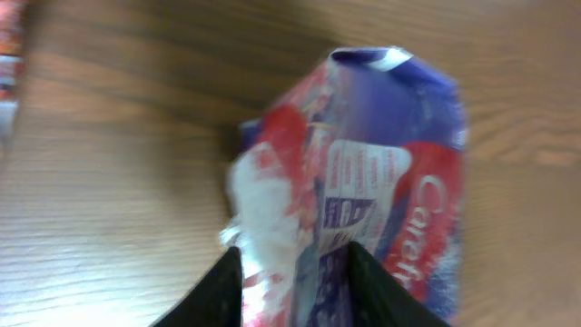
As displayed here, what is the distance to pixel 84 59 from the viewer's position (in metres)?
0.155

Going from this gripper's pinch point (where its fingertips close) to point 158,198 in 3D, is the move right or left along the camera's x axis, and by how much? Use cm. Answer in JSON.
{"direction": "left", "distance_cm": 7.5}

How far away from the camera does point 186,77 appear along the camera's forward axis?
17.8cm

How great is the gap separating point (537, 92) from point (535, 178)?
0.352ft

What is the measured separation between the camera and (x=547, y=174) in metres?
0.367

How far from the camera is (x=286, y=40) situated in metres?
0.209

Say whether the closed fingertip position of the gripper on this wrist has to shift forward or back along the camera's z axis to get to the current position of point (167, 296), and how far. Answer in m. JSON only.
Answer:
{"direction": "forward", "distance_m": 0.075}

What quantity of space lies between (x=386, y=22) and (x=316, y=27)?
73 mm

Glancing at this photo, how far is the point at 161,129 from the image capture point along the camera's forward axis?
17.1 centimetres

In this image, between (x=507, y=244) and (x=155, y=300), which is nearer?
(x=155, y=300)

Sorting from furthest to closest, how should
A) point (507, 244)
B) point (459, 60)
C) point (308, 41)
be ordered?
point (507, 244) > point (459, 60) > point (308, 41)

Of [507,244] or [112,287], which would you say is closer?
[112,287]

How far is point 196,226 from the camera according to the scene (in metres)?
0.179

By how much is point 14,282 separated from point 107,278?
3.8 centimetres

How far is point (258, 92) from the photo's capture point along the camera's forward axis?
0.198m

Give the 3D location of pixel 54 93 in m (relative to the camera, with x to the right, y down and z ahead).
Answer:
(-0.119, -0.035, 0.149)

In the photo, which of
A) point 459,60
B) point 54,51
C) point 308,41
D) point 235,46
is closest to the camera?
point 54,51

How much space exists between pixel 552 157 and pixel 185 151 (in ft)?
1.461

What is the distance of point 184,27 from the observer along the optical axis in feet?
0.585

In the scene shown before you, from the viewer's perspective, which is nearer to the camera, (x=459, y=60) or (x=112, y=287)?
(x=112, y=287)

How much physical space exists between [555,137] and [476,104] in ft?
0.554

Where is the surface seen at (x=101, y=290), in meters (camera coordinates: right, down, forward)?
(-0.100, 0.068, 0.156)

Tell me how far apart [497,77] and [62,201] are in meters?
0.405

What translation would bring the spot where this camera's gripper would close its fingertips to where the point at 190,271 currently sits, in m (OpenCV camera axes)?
(-0.058, 0.030, 0.081)

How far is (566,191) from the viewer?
0.388m

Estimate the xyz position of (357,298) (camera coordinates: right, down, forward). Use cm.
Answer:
(1.9, 3.7, 8.0)

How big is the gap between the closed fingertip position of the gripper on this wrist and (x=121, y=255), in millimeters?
113
